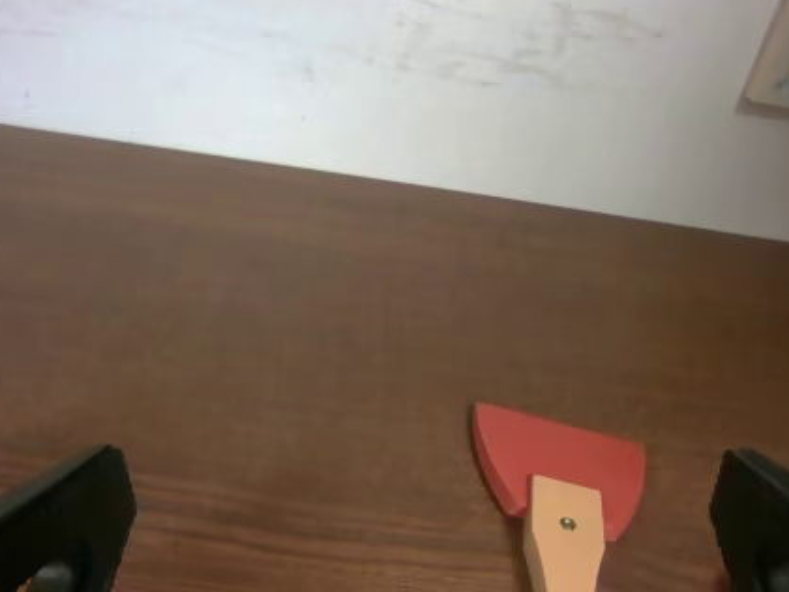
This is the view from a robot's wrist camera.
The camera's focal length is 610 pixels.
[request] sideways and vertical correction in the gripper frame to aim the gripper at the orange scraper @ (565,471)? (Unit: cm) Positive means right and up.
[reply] (7.6, -16.2)
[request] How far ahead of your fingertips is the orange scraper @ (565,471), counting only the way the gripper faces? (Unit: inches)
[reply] 6.6
